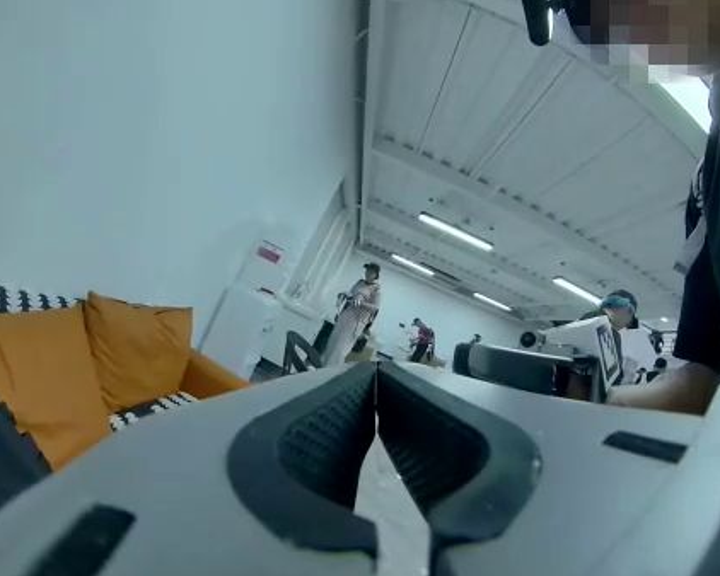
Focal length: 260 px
The point at (x=311, y=217) lies at roughly 2.5 metres from the camera.
Measured from the camera, the point at (x=255, y=244) is 1.6 metres away.
Of the point at (x=589, y=96) and the point at (x=154, y=164), the one sitting further away is the point at (x=589, y=96).
In this image, the depth of the point at (x=596, y=115) is roughly 1.1 metres.
The point at (x=468, y=121) is at a depth of 1.8 metres.
